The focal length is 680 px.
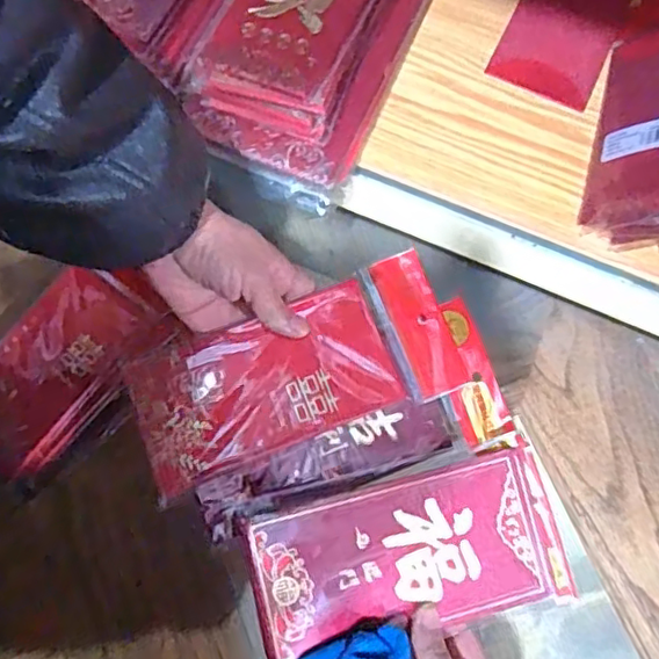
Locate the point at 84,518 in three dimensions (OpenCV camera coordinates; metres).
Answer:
(-0.192, 0.145, 0.549)

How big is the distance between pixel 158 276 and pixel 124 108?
0.413ft

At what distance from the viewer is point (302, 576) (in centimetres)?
40.5

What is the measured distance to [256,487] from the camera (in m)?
0.446

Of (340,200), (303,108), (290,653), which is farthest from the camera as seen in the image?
(340,200)

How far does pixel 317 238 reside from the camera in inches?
24.55

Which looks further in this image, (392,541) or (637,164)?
(637,164)

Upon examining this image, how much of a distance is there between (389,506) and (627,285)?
9.74 inches

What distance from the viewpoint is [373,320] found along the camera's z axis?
1.501 ft

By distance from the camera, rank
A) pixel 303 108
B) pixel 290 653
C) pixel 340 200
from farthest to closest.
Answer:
1. pixel 340 200
2. pixel 303 108
3. pixel 290 653

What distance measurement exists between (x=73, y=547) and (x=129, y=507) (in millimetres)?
51

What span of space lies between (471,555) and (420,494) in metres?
0.045

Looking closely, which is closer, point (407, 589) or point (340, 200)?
point (407, 589)

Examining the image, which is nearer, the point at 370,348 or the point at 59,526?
the point at 370,348

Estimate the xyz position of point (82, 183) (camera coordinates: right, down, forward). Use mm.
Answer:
(-121, -72, 327)

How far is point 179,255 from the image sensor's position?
0.405 m

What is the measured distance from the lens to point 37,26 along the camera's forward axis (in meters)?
0.279

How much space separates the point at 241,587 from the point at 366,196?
0.312m

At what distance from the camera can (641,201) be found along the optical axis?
1.516 ft

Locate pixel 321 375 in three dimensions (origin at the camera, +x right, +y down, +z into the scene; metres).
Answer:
(-0.005, 0.029, 0.450)

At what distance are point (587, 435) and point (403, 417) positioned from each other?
20.8cm

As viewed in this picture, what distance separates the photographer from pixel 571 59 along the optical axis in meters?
0.536

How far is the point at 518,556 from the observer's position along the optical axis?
0.419 metres
